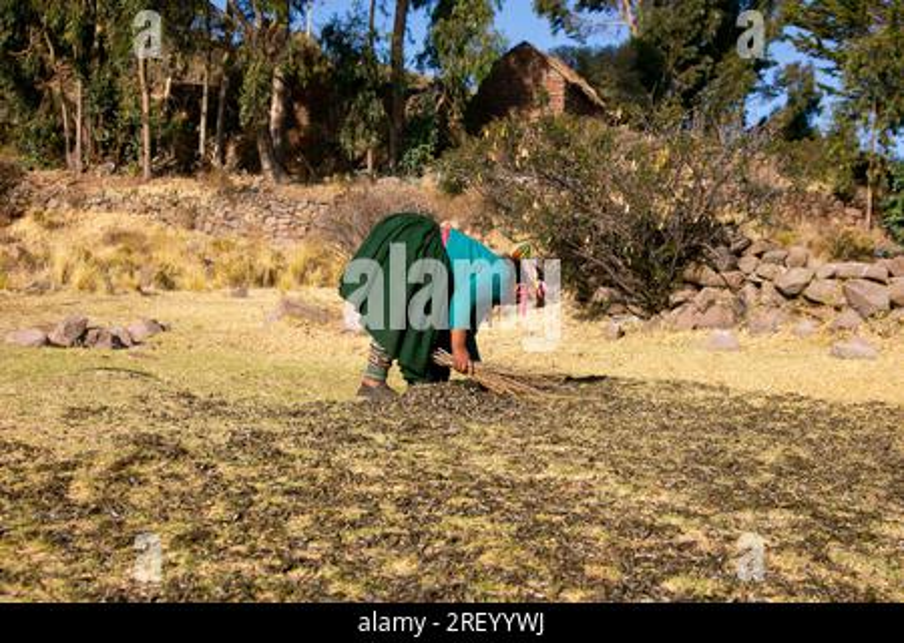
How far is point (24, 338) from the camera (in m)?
8.36
